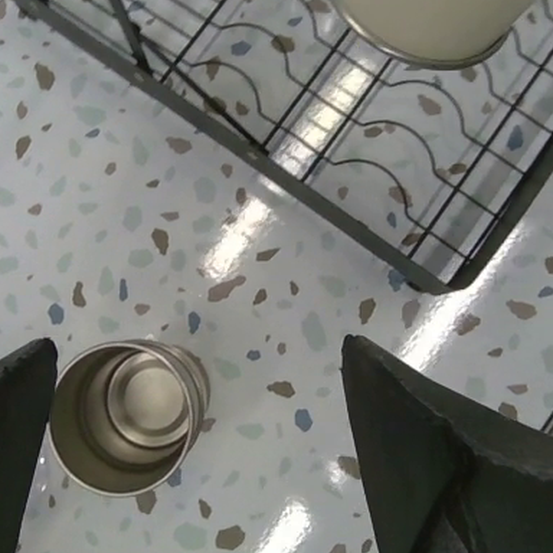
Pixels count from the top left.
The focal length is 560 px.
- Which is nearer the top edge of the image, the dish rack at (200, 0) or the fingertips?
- the dish rack at (200, 0)
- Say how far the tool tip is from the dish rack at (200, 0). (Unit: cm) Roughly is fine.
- around 37 cm
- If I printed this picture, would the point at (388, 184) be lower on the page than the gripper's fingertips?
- no
